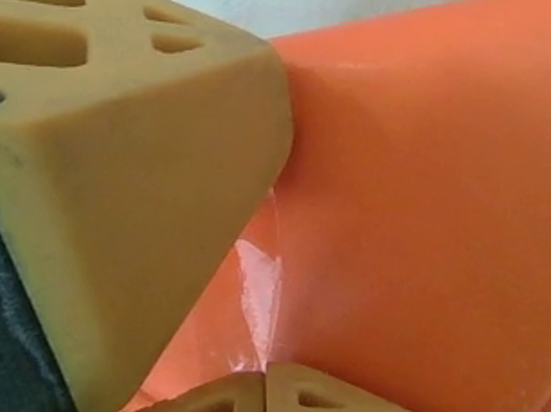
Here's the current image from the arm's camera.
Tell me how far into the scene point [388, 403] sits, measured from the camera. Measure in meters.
About 0.082 meters from the camera.

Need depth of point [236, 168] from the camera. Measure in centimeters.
7.6 centimeters, roughly.

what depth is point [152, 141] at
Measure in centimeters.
About 6.2 centimeters.

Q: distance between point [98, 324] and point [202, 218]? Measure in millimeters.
~15 millimeters

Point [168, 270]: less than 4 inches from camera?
yes

